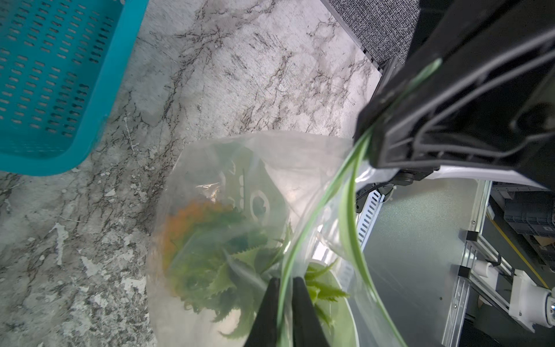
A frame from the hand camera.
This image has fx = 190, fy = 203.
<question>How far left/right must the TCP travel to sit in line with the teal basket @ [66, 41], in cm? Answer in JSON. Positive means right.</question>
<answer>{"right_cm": -27}</answer>
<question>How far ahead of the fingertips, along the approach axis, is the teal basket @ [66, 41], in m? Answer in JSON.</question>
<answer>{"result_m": 0.23}</answer>
